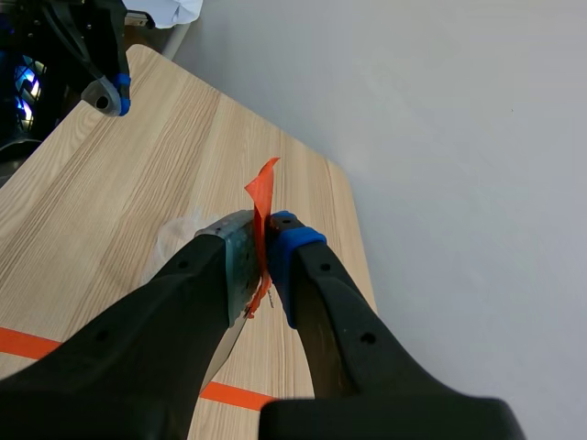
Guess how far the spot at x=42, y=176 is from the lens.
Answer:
Estimated at 17.0 in.
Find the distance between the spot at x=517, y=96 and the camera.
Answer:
29.5 in from the camera.
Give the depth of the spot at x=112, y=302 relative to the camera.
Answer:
15.4 in from the camera.
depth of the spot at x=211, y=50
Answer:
About 41.3 in from the camera.
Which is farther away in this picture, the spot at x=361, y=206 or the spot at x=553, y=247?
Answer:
The spot at x=361, y=206 is the farther one.
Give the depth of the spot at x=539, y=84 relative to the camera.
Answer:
I'd estimate 28.5 in.
